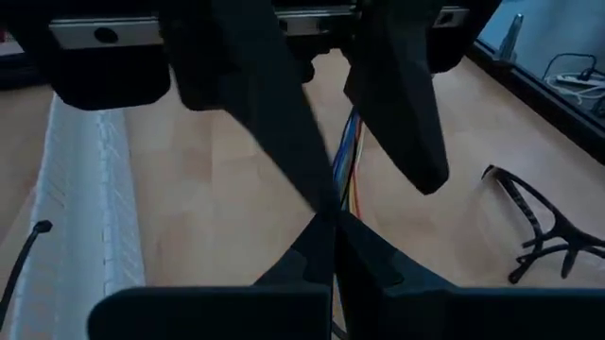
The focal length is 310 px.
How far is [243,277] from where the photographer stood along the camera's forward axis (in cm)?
22.1

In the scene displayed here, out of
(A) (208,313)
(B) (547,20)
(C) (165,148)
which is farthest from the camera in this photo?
(B) (547,20)

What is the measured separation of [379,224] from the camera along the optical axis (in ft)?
0.82

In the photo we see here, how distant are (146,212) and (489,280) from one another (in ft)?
0.90

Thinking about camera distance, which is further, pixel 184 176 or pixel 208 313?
pixel 184 176

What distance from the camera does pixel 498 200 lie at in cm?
25.5

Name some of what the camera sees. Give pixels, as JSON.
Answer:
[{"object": "cables", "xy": [352, 156]}]

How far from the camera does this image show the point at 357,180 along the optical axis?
27.7 centimetres

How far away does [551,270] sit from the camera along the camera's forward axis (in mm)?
215

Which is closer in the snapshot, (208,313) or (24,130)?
(208,313)

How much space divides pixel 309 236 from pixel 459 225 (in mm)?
208

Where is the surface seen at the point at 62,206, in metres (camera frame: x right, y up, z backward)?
(-0.188, -0.027, -0.234)

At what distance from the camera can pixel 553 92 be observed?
1.031ft

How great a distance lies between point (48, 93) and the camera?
1.341ft

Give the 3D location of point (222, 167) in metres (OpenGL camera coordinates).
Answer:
(-0.080, 0.003, -0.297)

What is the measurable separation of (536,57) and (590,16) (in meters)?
0.84

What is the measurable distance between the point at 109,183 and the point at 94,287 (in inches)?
3.01

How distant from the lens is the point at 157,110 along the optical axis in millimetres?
368
